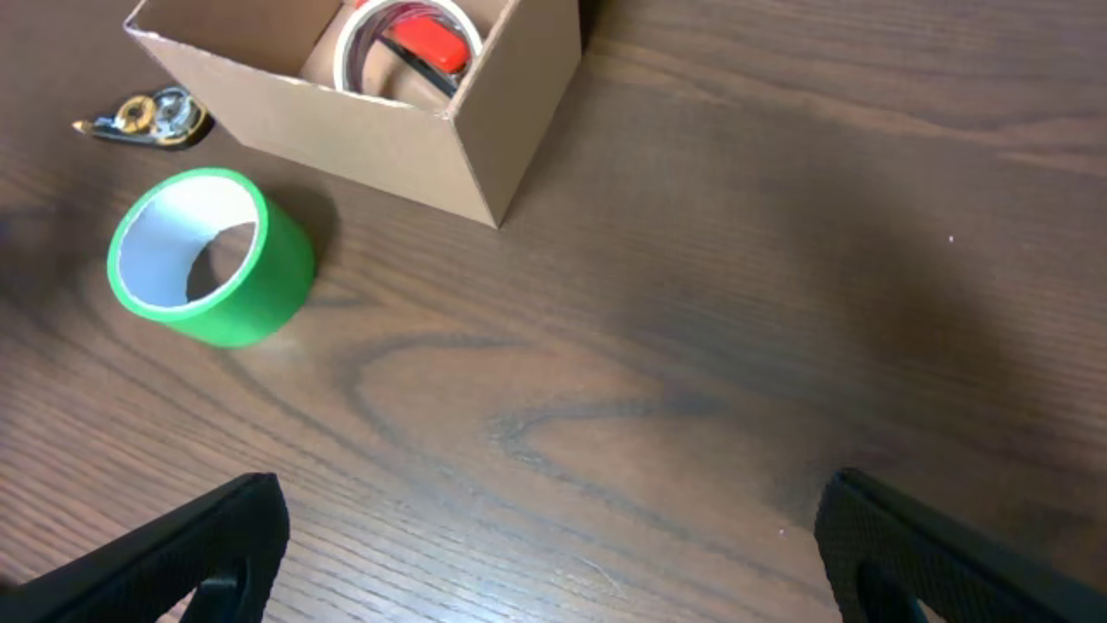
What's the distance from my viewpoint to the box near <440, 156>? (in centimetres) 26.6 cm
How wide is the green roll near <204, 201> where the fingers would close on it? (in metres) 0.099 m
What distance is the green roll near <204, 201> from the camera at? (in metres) 0.320 m
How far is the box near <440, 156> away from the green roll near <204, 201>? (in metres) 0.155 m
